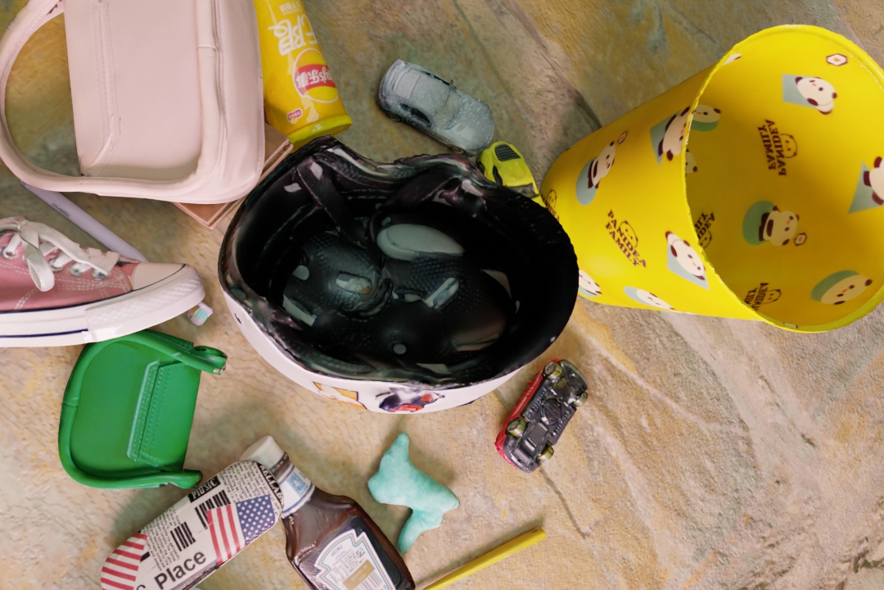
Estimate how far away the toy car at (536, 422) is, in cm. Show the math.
Endpoints: (573, 364), (511, 464)
Real span: about 11.6 cm
Apparent span = sqrt((573 - 511)^2 + (464 - 364)^2) = 118 px
Focal length: about 750 px
Distance = focal length * real span / apparent span = 750 * 11.6 / 118 = 73.7 cm
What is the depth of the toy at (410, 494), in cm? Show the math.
Endpoints: (383, 453), (440, 524)
Real span: about 8.6 cm
Apparent span = sqrt((440 - 383)^2 + (524 - 453)^2) = 91 px
Distance = focal length * real span / apparent span = 750 * 8.6 / 91 = 70.9 cm
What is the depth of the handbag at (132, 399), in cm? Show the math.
Endpoints: (71, 370), (224, 370)
Real span: about 12.4 cm
Apparent span = 224 - 71 = 153 px
Distance = focal length * real span / apparent span = 750 * 12.4 / 153 = 60.8 cm
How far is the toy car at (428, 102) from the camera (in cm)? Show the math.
Endpoints: (380, 79), (492, 138)
Real span: about 12.1 cm
Apparent span = sqrt((492 - 380)^2 + (138 - 79)^2) = 127 px
Distance = focal length * real span / apparent span = 750 * 12.1 / 127 = 71.5 cm
